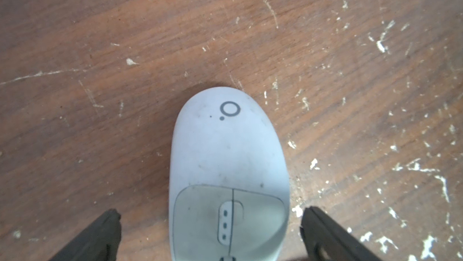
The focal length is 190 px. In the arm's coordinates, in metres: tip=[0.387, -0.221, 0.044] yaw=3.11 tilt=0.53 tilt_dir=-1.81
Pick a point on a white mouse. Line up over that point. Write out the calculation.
White mouse: pixel (229, 175)
Where the gripper would land: (207, 217)
Error right in the image ~ 0.009 m
Error up in the image ~ 0.021 m
Image right, in the arm's axes = (cos(yaw), sin(yaw)) = (cos(3.11), sin(3.11)) = (-1.000, 0.032)
Image up, in the arm's axes = (-sin(yaw), cos(yaw)) = (-0.032, -1.000)
Move = error right * image right + error up * image up = 0.009 * (-1.000, 0.032) + 0.021 * (-0.032, -1.000) = (-0.010, -0.021) m
New position = tip + move = (0.387, -0.221) + (-0.010, -0.021) = (0.377, -0.242) m
Length of the move = sqrt((-0.010)**2 + (-0.021)**2) = 0.023 m
Lined up to begin with (within 0.02 m)? 0.023 >= 0.02, so no
